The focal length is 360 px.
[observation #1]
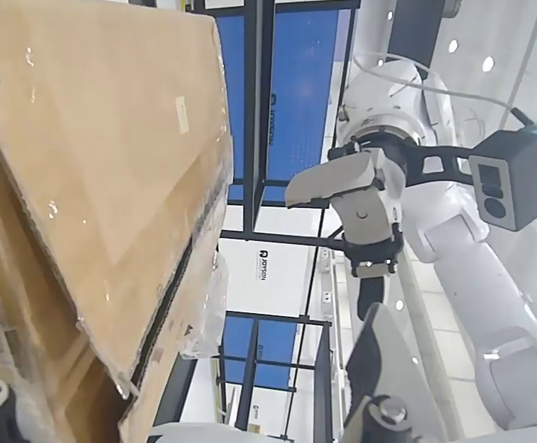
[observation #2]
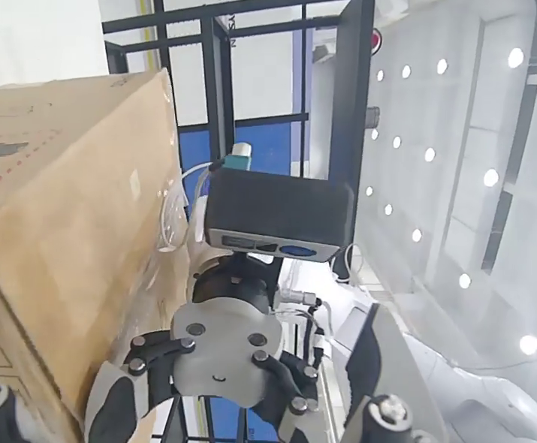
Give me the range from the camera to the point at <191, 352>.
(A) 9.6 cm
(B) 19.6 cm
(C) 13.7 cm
B
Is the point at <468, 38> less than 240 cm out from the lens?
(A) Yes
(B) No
B
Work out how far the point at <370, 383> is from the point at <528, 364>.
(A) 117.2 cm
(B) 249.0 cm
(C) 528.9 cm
C
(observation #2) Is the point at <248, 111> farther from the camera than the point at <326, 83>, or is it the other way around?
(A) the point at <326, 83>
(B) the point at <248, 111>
A
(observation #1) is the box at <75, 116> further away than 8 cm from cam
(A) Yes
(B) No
A
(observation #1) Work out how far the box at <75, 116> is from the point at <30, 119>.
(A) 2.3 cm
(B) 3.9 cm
A
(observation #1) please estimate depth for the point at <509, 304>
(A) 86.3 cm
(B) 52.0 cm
B
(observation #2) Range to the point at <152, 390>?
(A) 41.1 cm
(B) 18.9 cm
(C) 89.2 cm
B
